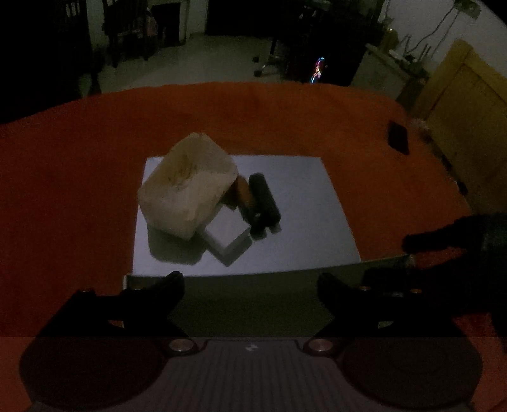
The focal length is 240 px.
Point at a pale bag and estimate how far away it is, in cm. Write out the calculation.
Pixel: (183, 190)
Endpoints: (158, 164), (214, 209)
Apparent size = √((214 − 158)² + (209 − 164)²) = 72 px
Physical size ≈ 10.1 cm
Depth = focal length × physical size ÷ apparent size = 240 × 10.1 ÷ 72 = 33.7 cm
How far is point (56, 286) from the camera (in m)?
0.30
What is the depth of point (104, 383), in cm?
3.9
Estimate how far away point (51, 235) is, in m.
0.34
